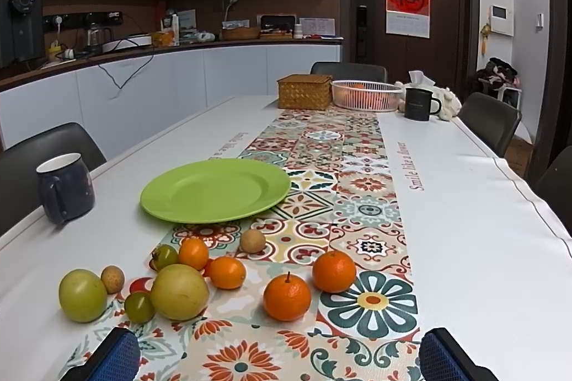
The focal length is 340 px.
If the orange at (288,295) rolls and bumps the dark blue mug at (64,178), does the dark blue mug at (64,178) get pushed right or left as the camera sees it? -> left
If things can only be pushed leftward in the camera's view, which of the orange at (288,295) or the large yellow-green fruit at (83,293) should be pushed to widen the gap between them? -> the large yellow-green fruit
